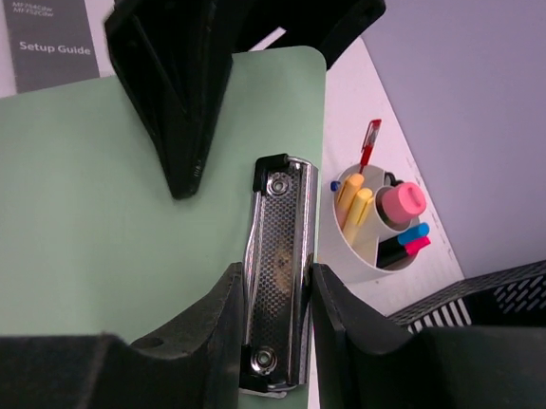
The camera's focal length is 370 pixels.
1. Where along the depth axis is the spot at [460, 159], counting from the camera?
25.0 in
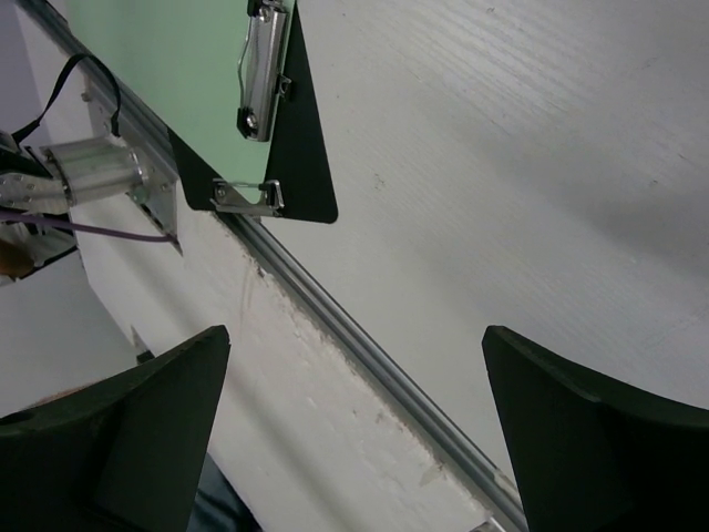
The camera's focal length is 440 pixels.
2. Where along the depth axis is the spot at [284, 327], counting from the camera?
15.8 in
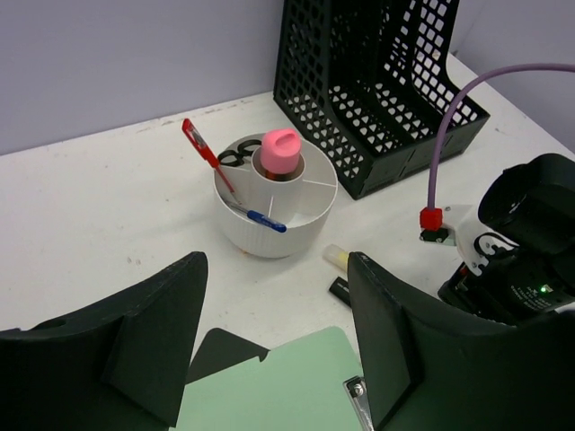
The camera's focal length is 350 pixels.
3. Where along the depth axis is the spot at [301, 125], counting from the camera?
23.2 in
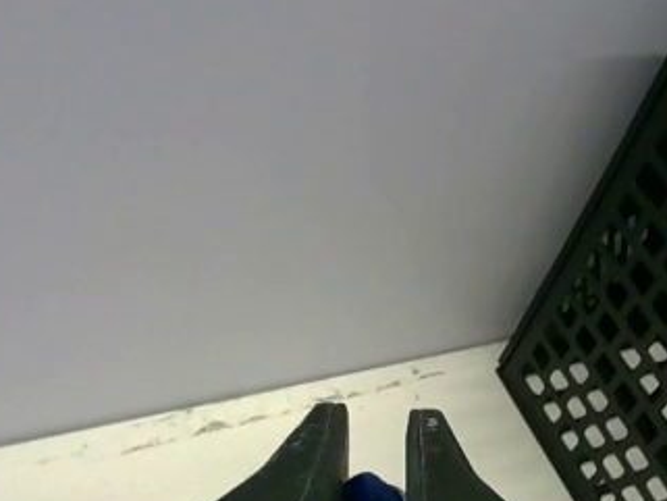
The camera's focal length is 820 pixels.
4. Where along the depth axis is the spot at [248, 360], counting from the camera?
18.1 in
